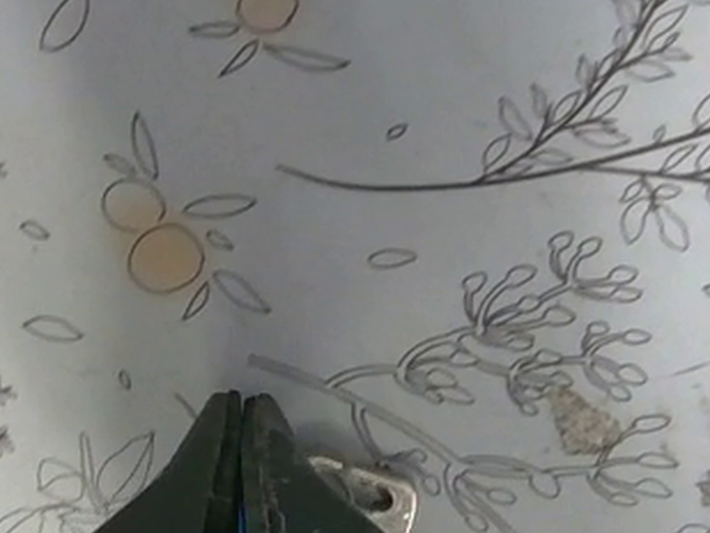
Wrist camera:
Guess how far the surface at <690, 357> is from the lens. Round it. About 14 centimetres.
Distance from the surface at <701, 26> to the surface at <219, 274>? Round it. Looks like 8 centimetres.
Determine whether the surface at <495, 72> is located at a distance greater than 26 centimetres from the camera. No
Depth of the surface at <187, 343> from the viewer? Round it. 15 centimetres, roughly.
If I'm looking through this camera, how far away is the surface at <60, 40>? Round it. Close to 13 centimetres.
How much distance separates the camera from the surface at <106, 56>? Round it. It's about 13 centimetres away.
